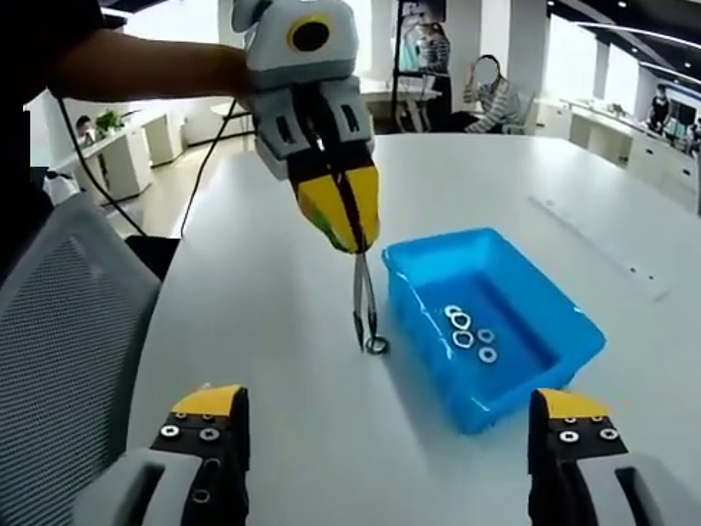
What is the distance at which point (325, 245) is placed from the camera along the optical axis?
0.369 metres

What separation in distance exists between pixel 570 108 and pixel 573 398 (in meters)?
3.445

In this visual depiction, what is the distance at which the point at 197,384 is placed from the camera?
0.216 m

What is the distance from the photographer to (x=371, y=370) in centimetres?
22.5

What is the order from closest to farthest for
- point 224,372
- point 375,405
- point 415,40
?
1. point 375,405
2. point 224,372
3. point 415,40

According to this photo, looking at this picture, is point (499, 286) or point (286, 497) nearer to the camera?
point (286, 497)

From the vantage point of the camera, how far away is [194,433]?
0.336 feet

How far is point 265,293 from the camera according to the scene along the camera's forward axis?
30.3 cm

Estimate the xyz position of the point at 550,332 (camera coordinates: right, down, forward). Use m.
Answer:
(0.165, 0.060, 0.209)

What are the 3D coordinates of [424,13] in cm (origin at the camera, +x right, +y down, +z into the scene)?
(39.1, -153.9, 136.5)

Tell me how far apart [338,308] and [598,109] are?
5296 mm

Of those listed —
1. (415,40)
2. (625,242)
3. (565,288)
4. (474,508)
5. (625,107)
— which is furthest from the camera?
(625,107)

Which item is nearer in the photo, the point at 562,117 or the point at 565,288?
the point at 565,288

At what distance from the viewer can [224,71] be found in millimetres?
227

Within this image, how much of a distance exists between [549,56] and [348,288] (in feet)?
16.696

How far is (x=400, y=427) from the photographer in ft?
0.604

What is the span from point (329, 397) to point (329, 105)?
0.674 ft

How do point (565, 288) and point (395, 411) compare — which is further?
point (565, 288)

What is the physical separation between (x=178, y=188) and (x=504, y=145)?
2.934 metres

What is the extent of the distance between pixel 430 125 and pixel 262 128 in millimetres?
2478

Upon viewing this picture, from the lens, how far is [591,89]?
11.001ft

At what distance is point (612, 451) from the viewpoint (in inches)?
2.54

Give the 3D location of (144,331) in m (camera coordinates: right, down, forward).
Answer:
(-0.237, 0.077, 0.282)
